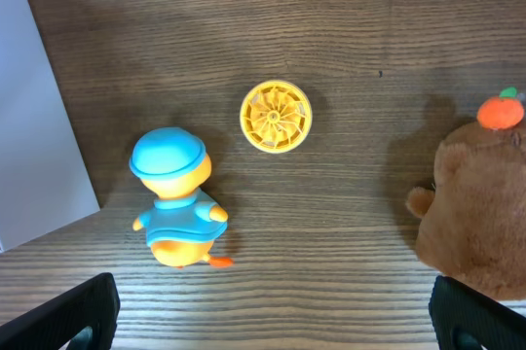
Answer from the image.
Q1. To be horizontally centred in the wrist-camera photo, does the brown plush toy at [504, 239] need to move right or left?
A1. left

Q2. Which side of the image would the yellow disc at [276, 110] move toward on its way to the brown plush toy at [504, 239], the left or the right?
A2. right

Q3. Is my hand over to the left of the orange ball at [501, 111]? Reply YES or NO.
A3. YES

